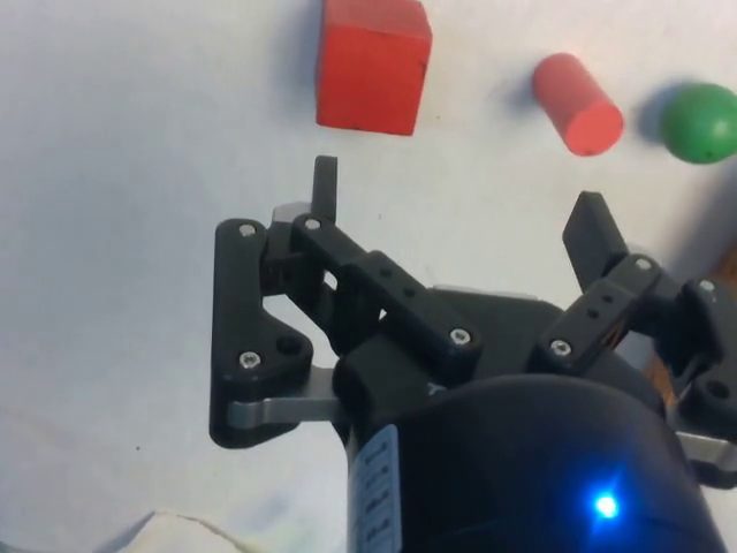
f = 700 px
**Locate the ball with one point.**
x=701, y=122

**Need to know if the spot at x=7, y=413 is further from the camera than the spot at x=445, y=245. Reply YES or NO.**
YES

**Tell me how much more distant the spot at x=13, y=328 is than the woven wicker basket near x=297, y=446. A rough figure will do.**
This image doesn't seem to have a woven wicker basket in it.

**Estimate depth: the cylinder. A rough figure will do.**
Looks like 34 centimeters.

